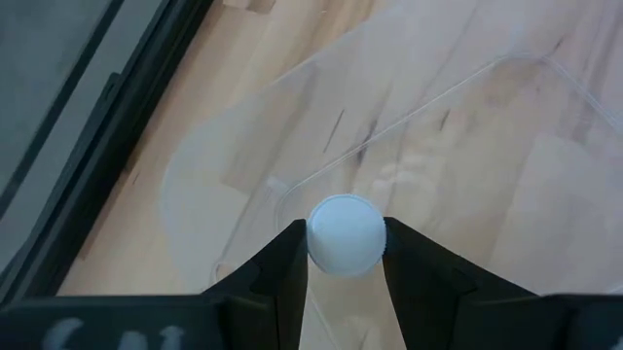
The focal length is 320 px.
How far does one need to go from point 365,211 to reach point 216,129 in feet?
0.449

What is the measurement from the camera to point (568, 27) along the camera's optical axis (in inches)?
6.57

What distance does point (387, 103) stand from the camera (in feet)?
0.595

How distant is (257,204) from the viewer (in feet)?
0.609

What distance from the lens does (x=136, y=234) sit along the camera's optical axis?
20.0cm

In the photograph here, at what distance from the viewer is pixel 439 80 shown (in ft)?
0.581

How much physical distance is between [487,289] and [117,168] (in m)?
0.227

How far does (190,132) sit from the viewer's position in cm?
20.8

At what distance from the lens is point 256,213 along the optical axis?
18.5 centimetres

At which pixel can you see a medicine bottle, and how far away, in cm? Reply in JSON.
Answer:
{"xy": [346, 233], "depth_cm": 10.0}

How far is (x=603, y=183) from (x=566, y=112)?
0.038 m

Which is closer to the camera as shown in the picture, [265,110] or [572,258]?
[572,258]

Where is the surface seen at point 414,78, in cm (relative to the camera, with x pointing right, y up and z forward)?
(5.7, 5.8, 18.1)

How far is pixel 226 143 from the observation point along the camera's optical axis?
200mm

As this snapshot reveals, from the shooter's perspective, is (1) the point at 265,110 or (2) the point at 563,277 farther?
(1) the point at 265,110

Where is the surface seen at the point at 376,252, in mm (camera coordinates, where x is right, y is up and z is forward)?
(19, -23, 99)

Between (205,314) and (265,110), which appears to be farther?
(265,110)

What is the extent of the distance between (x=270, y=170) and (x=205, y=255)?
63mm
